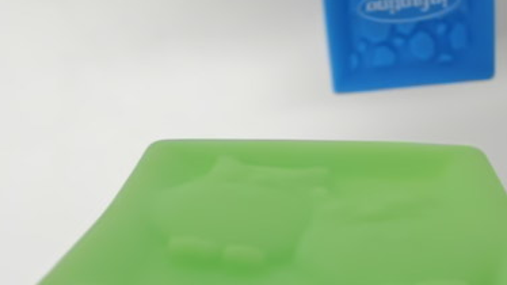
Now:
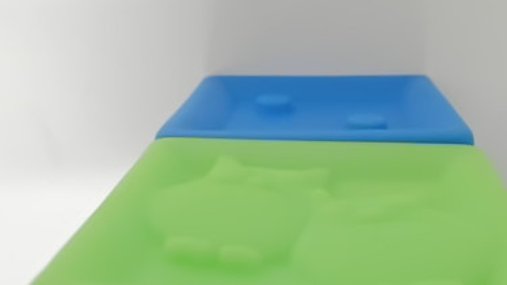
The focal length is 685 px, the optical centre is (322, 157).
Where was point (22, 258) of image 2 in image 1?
[206, 66]
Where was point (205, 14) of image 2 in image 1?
out of view
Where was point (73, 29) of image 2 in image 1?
out of view
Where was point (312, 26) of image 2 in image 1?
out of view
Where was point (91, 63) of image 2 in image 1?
out of view
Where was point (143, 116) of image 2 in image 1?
out of view
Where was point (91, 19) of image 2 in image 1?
out of view
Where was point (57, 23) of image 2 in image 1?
out of view
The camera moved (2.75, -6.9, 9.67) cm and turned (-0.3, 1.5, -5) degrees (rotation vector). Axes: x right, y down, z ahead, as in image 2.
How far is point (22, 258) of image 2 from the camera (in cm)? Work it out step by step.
In image 1: (206, 66)
Lens distortion: small
With the camera's turn undone = (206, 66) rotated by (0.3, -1.5, 5) degrees = (196, 51)
Parallax in y = 51 − 258 = -207 px
Pixels from centre = 51 − 157 = -106 px
Depth = (focal length × move down − pixels from centre × move ahead) ÷ parallax = (685 × (-6.9) − (-106) × 9.67) ÷ (-207) = (-4726.5 − (-1025.02)) ÷ (-207) = -3701.48 ÷ (-207) = 17.9 cm
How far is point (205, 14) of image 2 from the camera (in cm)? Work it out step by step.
In image 1: out of view, so can't triangulate
Depth by eye ≈ 16.0 cm
